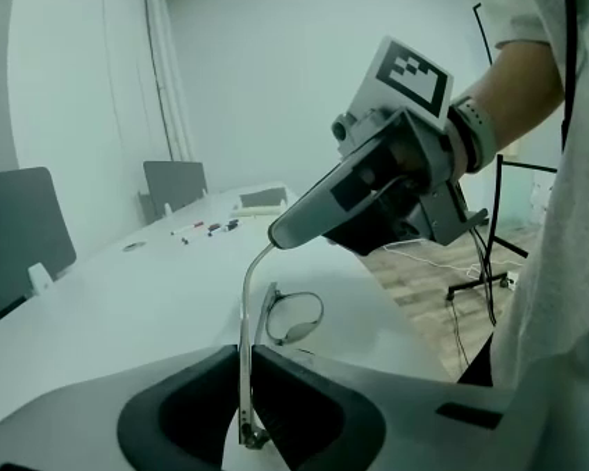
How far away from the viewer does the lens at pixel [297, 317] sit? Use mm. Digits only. 191
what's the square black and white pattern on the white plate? a fiducial marker
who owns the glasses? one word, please unknown
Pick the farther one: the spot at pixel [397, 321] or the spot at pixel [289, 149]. spot at pixel [289, 149]
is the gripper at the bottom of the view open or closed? closed on something thin
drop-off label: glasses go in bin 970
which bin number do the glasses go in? bin 970
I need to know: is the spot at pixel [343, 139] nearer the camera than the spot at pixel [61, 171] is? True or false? True
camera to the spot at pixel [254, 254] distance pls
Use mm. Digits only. 339
